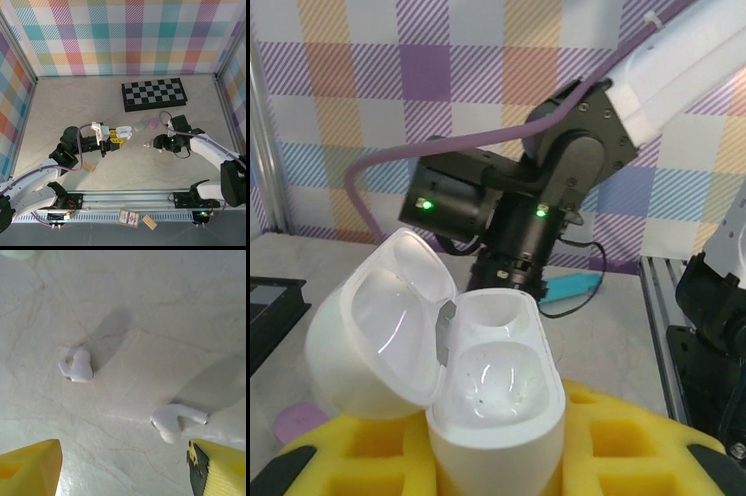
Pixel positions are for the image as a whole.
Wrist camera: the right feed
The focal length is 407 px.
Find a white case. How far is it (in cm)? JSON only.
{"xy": [493, 398], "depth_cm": 6.7}
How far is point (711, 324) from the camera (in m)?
0.376
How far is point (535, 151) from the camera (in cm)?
28.6
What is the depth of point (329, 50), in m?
0.698
